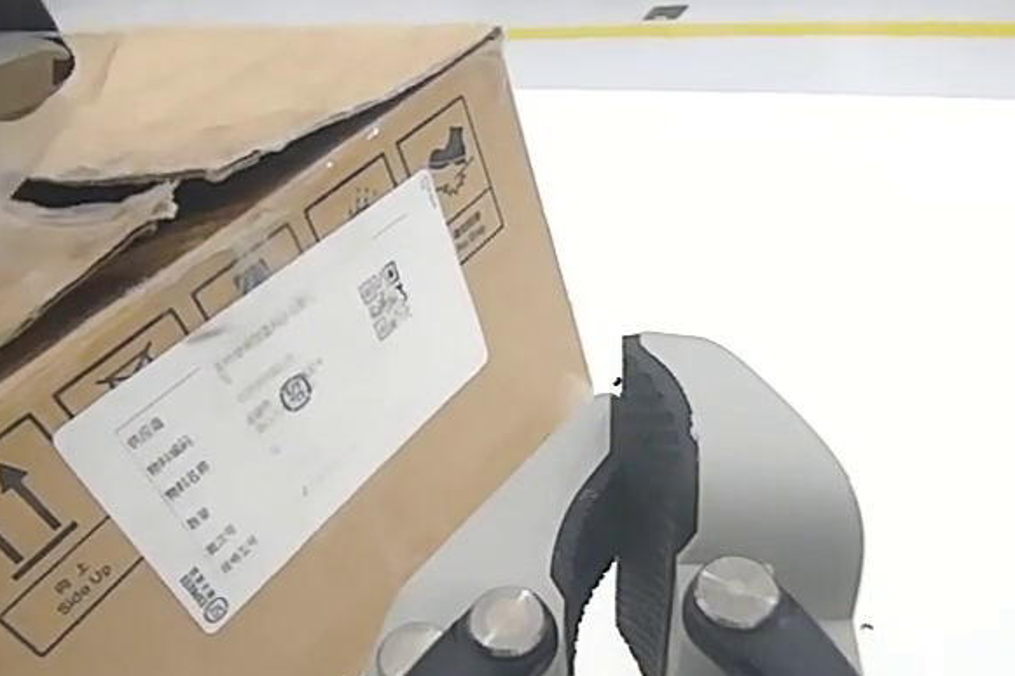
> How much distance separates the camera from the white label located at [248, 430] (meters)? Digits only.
0.228
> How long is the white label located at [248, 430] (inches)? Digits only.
4.8
